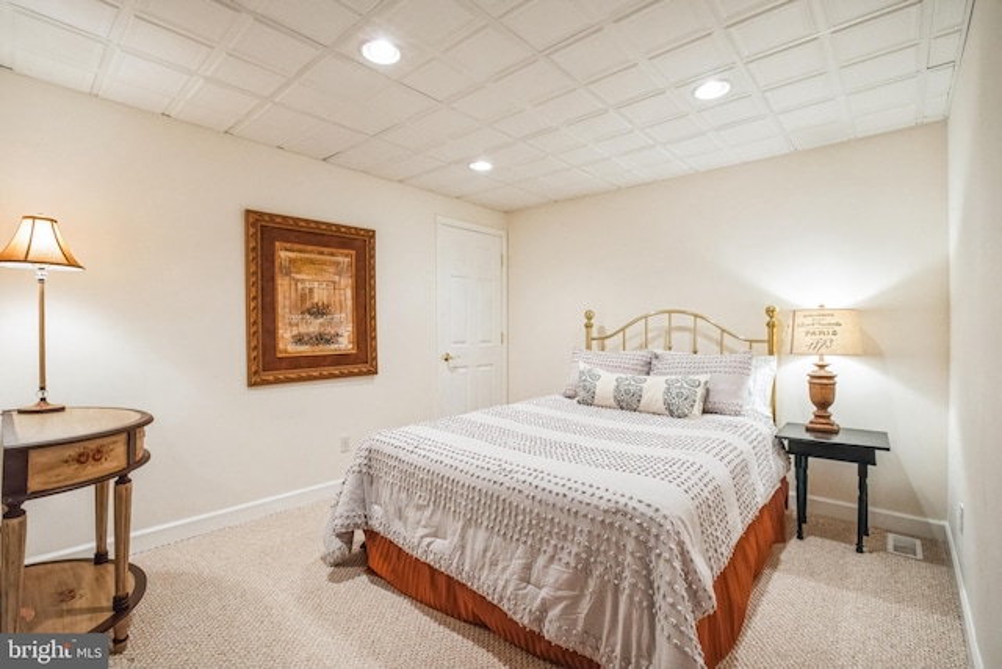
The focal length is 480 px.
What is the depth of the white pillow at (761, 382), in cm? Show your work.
Opposite edges: (764, 355), (760, 413)
Physical size ≈ 36.9 cm
Size in pixels = √((764 - 760)² + (413 - 355)²) = 58 px
Depth = focal length · physical size / size in pixels = 480 · 36.9 / 58 = 305.4 cm
